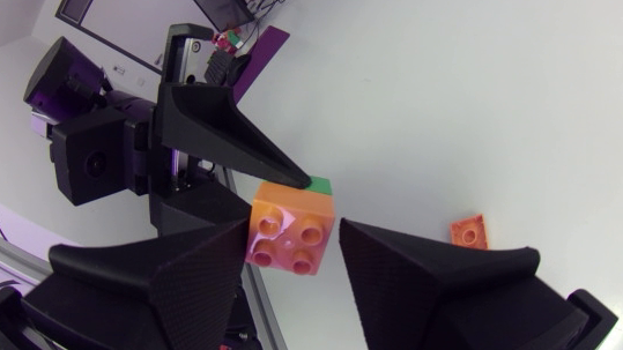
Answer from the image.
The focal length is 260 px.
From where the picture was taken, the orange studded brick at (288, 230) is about 9.9cm away.
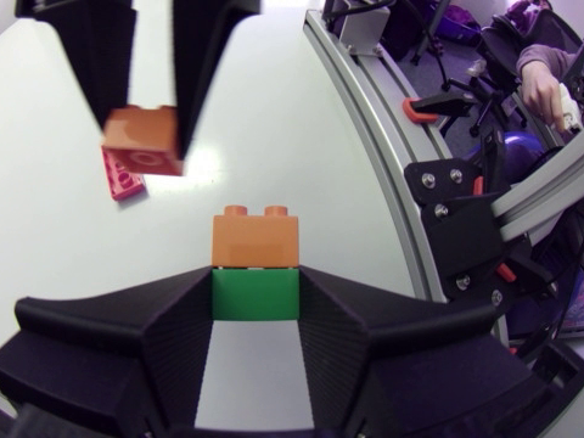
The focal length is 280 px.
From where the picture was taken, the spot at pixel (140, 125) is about 9.4cm away.
